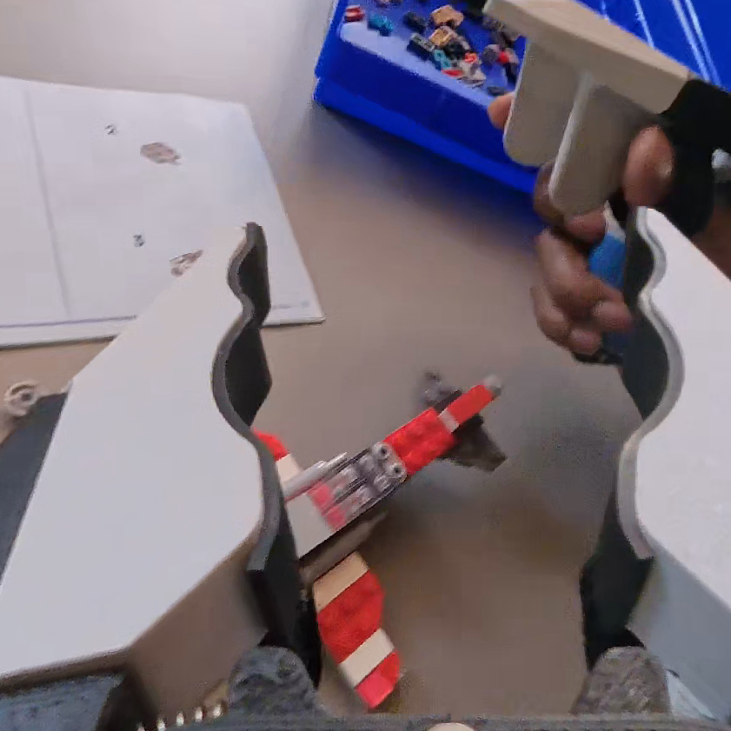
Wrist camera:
quick check: point (666, 189) or point (198, 647) closer to cam? Reply in plain English.
When point (666, 189) and point (198, 647) are compared by distance to the camera, the closer is point (198, 647).
Measure the straight-line distance from point (666, 548) to point (453, 239). [millimetres] Reply in plain English.
The distance separating point (666, 548) and point (453, 239) is roughly 304 mm.
Point (220, 513) is less than 51 mm from camera, true?
No.
How far does the camera sit from point (453, 239)? [millimetres] Reply in plain English.
The camera sees point (453, 239) at a depth of 360 mm.
Point (220, 513) to point (666, 189), how far? [millimetres] Reply in plain English.
The distance separating point (220, 513) and point (666, 189) is roughly 192 mm.
